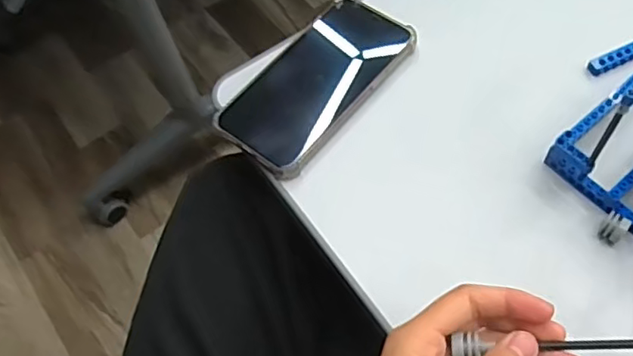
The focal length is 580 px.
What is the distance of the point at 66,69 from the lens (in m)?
1.374

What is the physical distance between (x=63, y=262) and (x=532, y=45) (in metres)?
0.976

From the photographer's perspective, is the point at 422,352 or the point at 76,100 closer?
the point at 422,352

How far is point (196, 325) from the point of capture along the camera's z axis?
1.499ft

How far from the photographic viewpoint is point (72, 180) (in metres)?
1.269

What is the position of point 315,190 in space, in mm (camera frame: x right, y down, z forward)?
(1, 9, 421)

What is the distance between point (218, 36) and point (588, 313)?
112.4 cm

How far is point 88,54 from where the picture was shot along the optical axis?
4.480 ft

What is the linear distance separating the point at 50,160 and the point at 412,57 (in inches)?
41.36

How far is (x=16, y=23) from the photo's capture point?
1384mm

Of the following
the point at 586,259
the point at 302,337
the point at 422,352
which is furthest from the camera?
the point at 302,337

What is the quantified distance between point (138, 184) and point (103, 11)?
1.556 ft

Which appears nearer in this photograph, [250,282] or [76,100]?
[250,282]

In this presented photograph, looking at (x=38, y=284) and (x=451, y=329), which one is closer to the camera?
(x=451, y=329)

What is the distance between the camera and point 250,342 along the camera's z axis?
0.442 meters

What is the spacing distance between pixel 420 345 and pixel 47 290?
98.3 cm

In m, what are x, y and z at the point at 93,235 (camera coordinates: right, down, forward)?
(-0.437, 0.116, 1.186)

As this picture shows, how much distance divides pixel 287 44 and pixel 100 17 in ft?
3.330

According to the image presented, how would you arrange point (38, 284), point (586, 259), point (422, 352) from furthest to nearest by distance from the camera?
point (38, 284) → point (586, 259) → point (422, 352)

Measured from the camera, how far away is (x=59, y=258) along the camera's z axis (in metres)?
1.143

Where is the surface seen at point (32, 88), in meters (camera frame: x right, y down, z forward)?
(-0.632, -0.200, 1.366)

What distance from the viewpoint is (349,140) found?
1.427 feet

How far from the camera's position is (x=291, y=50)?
1.560ft
